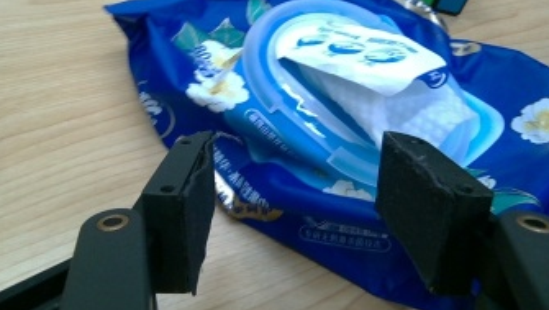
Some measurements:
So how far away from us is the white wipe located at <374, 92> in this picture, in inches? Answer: 4.9 inches or so.
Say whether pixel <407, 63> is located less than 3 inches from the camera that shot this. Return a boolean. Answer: False
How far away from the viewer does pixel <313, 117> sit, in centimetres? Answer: Depth: 13.9 centimetres.
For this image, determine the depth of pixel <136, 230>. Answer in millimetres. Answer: I'd estimate 66 millimetres.
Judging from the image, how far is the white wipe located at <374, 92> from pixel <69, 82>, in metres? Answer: Around 0.151 metres, point to point.
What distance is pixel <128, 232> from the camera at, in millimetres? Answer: Depth: 66 millimetres.
